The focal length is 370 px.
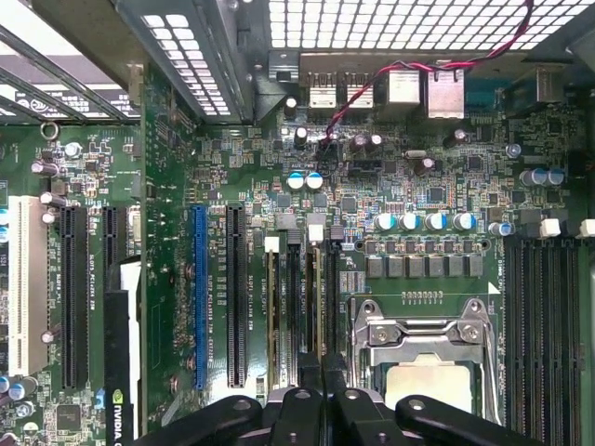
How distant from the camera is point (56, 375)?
187 mm

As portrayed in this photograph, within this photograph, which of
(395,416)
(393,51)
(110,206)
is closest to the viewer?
(395,416)

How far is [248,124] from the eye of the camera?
191 millimetres

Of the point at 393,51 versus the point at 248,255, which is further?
the point at 248,255

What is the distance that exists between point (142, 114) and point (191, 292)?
0.084 meters

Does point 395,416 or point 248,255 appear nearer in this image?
point 395,416

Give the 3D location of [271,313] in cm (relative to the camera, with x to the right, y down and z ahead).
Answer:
(-1.2, 4.2, 18.2)

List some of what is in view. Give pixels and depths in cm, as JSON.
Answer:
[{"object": "CPU socket", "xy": [428, 353], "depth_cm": 18.5}]

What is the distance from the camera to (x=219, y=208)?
189mm

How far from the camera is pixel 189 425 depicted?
3.70 inches

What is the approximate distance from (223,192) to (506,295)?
157 mm

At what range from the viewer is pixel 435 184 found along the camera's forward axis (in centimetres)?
19.3

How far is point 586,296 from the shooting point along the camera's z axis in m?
0.193

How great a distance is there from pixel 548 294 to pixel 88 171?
0.809 ft

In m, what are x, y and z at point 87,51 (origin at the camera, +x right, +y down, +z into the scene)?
(-0.063, -0.054, 0.111)

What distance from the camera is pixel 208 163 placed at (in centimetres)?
19.0

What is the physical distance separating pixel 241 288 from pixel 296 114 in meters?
0.093

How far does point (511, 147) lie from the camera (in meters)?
0.192
